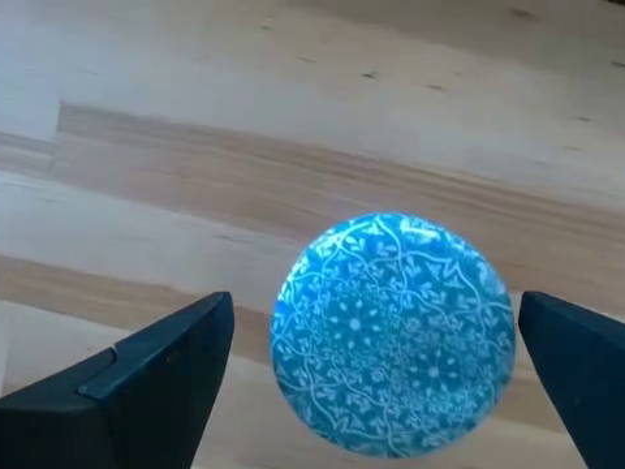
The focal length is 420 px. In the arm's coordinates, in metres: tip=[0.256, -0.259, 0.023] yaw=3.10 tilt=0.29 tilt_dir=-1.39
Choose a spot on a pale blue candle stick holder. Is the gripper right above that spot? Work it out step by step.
Pale blue candle stick holder: at (396, 331)
Spot straight below the gripper: (386, 306)
Offset right in the picture ≈ 0.003 m
Offset up in the picture ≈ -0.004 m
Picture right, in the arm's axes = (cos(yaw), sin(yaw)) = (cos(3.10), sin(3.10)) = (-0.999, 0.042)
Picture up, in the arm's axes = (-sin(yaw), cos(yaw)) = (-0.042, -0.999)
Move = offset right * picture right + offset up * picture up = 0.003 * (-0.999, 0.042) + (-0.004) * (-0.042, -0.999) = (-0.003, 0.004) m
New position = tip + move = (0.256, -0.259) + (-0.003, 0.004) = (0.253, -0.255) m
Distance to move = sqrt((-0.003)^2 + 0.004^2) = 0.005 m
Lined up (within 0.02 m)? 0.005 < 0.02, so yes
